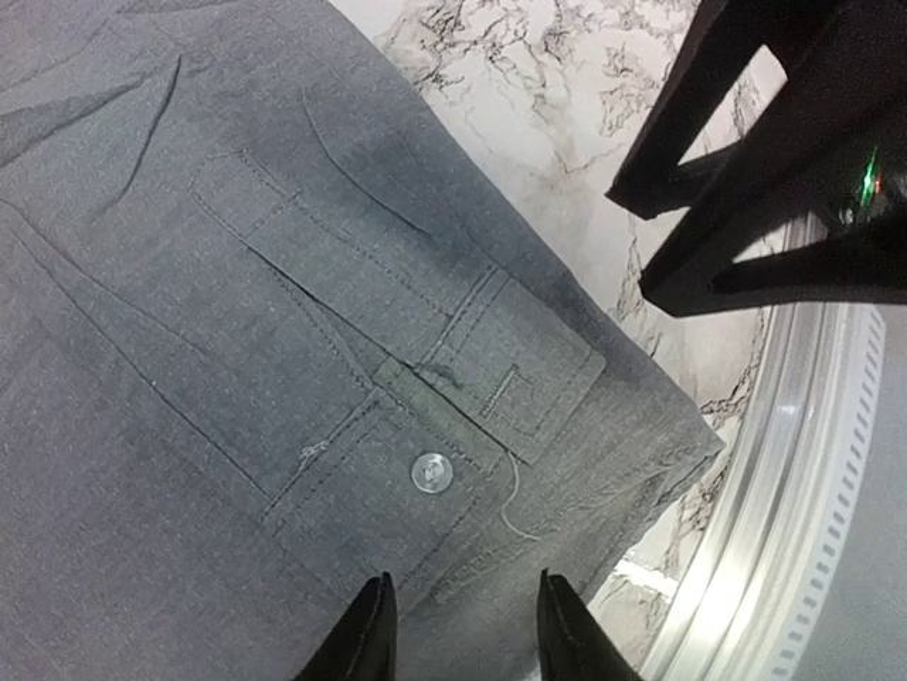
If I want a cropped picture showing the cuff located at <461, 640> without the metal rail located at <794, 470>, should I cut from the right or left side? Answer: right
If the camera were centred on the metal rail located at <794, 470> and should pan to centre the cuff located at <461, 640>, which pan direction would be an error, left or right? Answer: right
